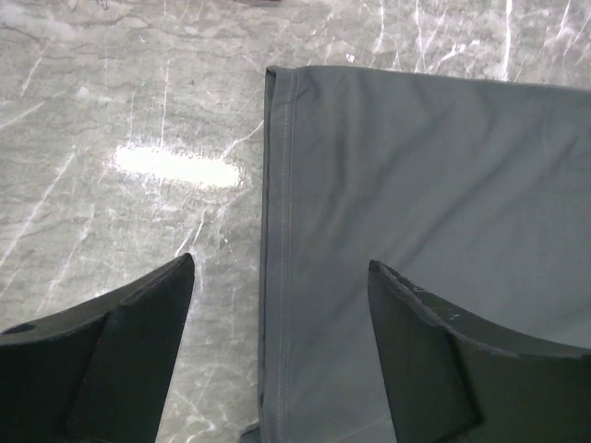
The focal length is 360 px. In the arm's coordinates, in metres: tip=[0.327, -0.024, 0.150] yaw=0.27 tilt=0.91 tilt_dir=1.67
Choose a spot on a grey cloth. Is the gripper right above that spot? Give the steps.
Grey cloth: pixel (450, 180)
Going straight down, the gripper lands at: (249, 247)
Error right in the image ≈ 0.173 m
Error up in the image ≈ 0.060 m
Image right, in the arm's axes = (cos(yaw), sin(yaw)) = (cos(0.27), sin(0.27)) = (0.964, 0.267)
Image up, in the arm's axes = (-sin(yaw), cos(yaw)) = (-0.267, 0.964)
Move = error right × image right + error up × image up = 0.173 × (0.964, 0.267) + 0.060 × (-0.267, 0.964) = (0.151, 0.104) m
Target = tip + move = (0.327, -0.024) + (0.151, 0.104) = (0.478, 0.080) m
Distance to move = √(0.151² + 0.104²) = 0.183 m
Lined up (within 0.02 m)? 0.183 ≥ 0.02, so no
